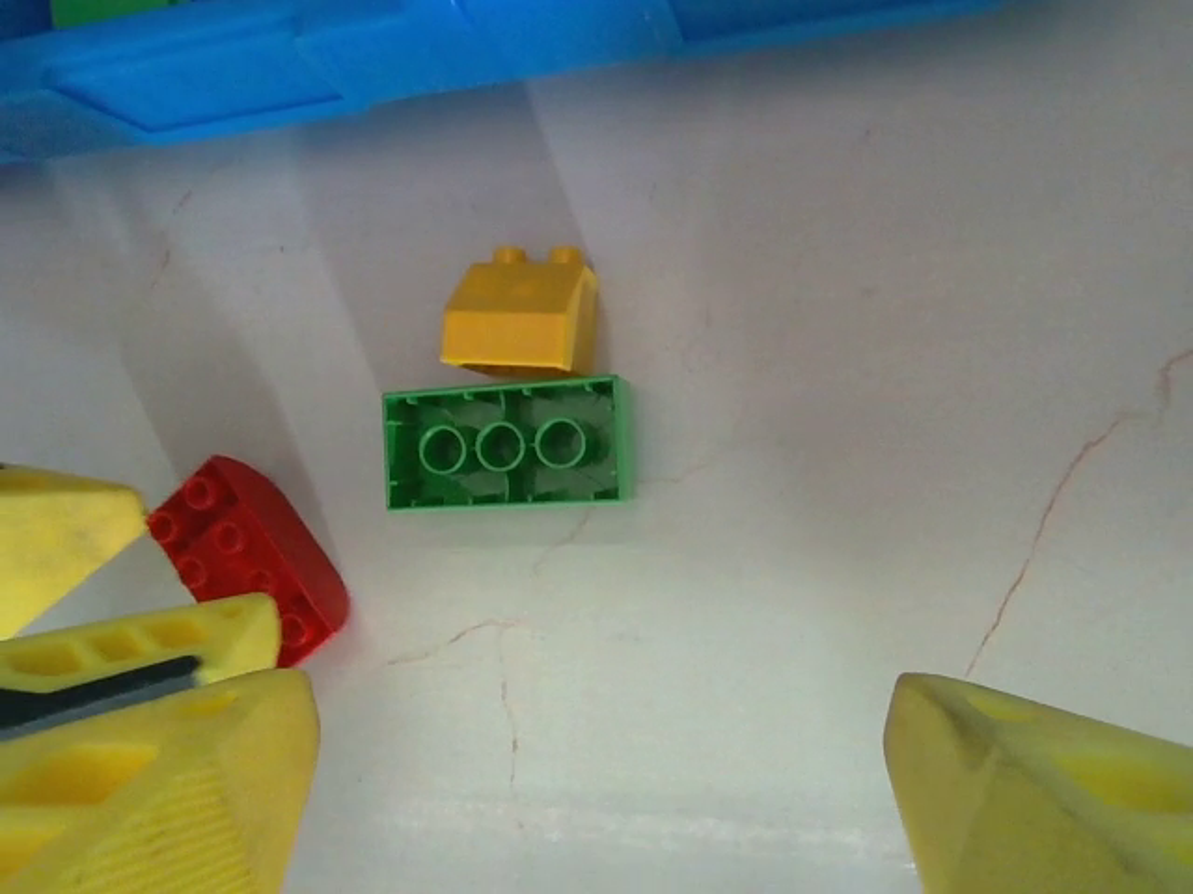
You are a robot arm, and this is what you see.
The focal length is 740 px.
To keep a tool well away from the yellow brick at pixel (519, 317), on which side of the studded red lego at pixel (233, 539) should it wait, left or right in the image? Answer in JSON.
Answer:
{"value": "left"}
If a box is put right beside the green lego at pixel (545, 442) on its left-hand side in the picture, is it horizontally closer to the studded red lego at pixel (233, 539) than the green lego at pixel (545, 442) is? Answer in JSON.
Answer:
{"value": "yes"}
